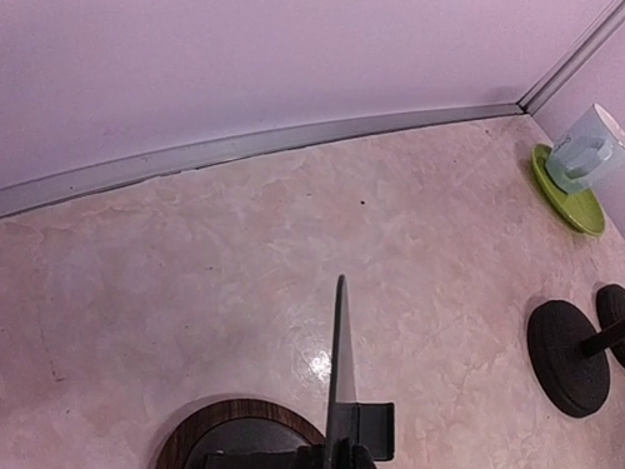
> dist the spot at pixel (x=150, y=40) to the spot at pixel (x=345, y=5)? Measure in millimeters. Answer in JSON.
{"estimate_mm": 138}
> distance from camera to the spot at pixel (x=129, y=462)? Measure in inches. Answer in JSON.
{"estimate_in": 6.7}
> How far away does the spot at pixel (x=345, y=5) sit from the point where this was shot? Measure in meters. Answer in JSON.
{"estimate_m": 0.277}
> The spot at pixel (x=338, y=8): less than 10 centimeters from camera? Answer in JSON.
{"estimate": false}
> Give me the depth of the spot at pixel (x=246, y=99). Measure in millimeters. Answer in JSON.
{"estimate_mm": 307}
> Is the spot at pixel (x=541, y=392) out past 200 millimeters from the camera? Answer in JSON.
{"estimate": true}
